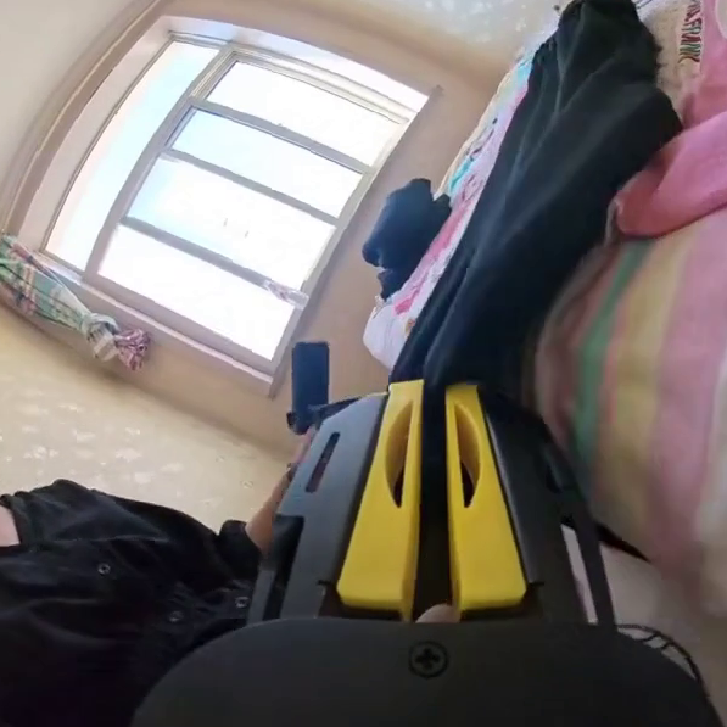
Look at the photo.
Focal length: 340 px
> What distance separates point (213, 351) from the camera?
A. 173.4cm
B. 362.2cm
A. 173.4cm
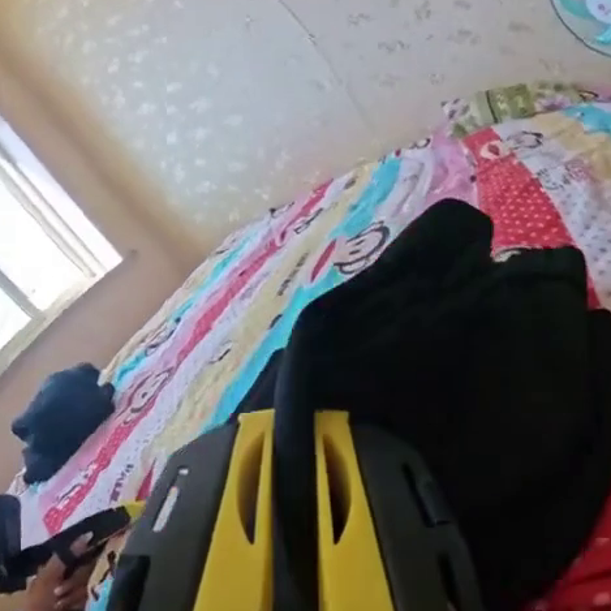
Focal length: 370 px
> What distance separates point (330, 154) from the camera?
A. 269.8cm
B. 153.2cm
B. 153.2cm
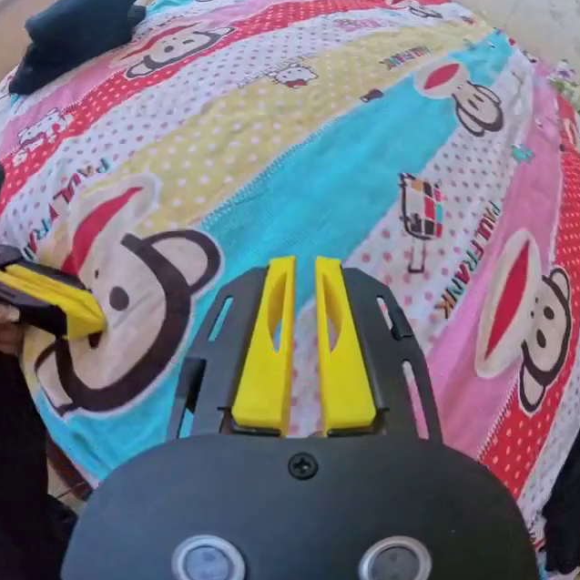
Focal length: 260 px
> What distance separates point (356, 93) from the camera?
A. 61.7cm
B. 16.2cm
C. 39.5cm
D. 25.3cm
D. 25.3cm
